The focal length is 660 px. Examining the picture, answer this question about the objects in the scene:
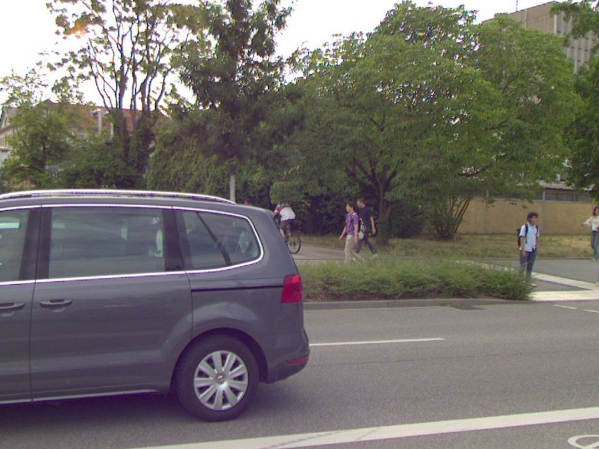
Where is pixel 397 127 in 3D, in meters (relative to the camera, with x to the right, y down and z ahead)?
(2.83, -2.76, 20.07)

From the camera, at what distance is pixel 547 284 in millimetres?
15815

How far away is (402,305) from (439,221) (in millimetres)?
18303

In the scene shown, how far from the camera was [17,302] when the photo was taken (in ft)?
14.3

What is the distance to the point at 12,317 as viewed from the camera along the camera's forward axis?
4337 millimetres

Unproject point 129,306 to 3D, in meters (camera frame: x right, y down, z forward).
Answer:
(-1.23, 0.57, 4.70)

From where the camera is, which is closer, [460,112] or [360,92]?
[460,112]

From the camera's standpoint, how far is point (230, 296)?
5.06 m

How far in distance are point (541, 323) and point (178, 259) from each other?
7.23 m

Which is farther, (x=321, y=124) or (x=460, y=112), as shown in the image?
(x=321, y=124)

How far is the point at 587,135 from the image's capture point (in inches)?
1229

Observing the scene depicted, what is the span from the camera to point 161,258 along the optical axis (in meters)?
4.87

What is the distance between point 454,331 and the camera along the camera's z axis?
372 inches

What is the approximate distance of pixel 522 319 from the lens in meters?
10.8

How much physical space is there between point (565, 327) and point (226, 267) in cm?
685

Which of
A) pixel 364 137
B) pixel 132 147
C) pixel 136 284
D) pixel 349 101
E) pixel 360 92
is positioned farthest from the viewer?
pixel 132 147

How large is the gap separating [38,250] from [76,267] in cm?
45

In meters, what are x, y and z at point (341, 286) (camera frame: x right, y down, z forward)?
(0.75, 1.12, 12.51)

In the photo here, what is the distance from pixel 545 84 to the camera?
19.1 meters

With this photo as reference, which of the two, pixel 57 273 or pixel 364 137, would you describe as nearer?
pixel 57 273

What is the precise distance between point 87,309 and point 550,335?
22.8 feet

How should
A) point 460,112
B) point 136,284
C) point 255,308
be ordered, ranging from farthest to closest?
point 460,112, point 255,308, point 136,284

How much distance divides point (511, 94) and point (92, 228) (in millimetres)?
16492
